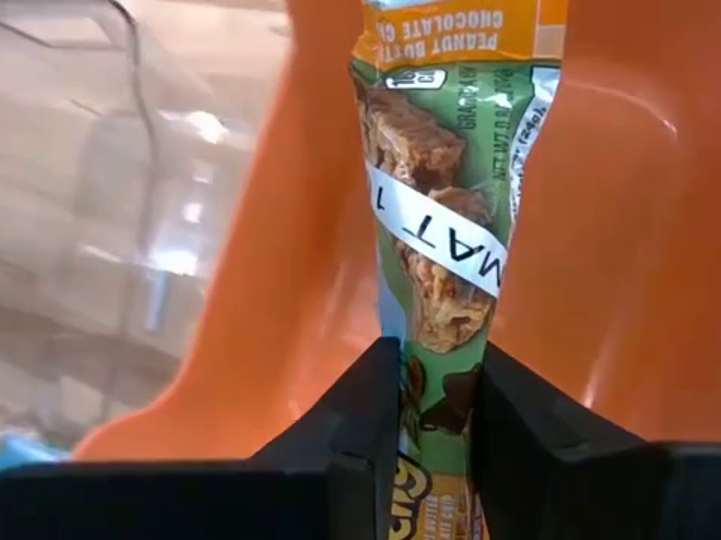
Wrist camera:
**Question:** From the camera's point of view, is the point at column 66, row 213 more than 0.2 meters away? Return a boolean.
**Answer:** True

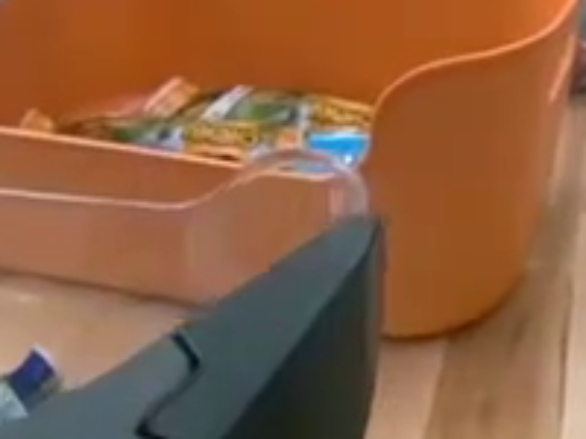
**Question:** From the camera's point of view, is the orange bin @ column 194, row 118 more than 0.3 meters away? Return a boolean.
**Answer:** True

